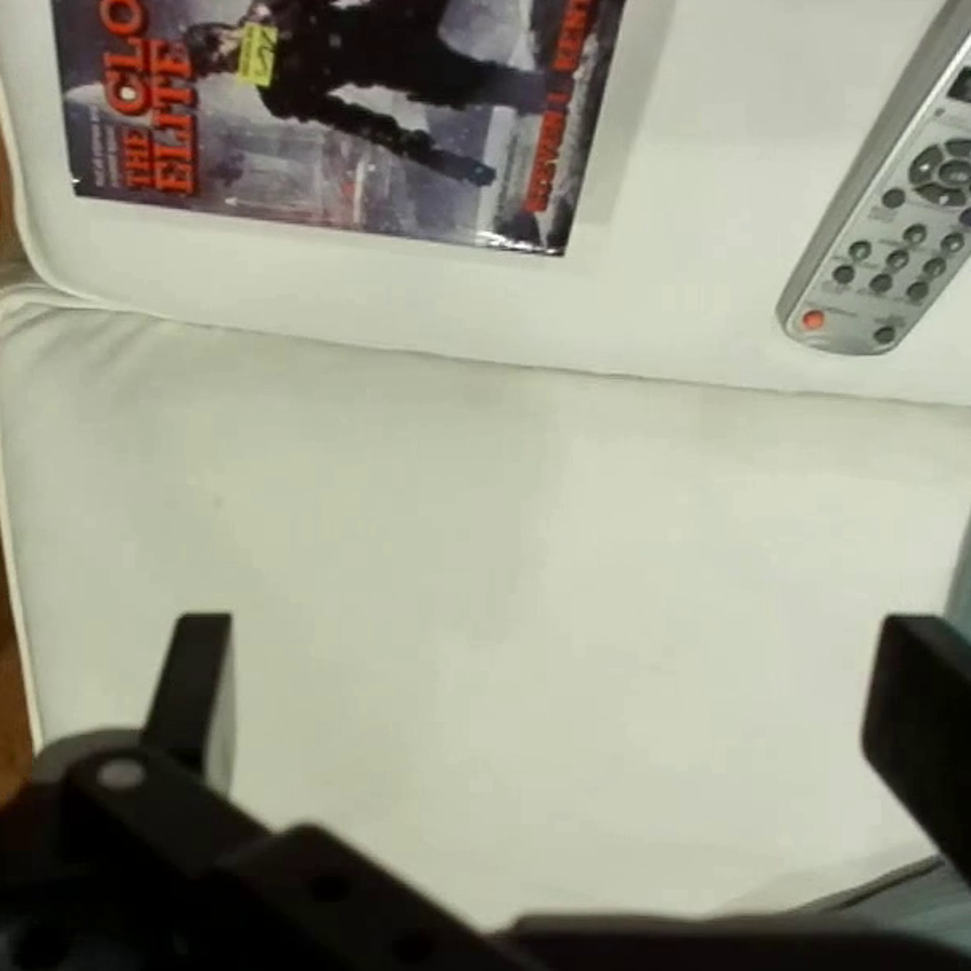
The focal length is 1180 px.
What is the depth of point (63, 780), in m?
0.114
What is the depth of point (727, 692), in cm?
59.6
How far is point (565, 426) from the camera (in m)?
0.503
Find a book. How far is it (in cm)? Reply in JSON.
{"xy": [333, 89], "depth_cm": 37.1}
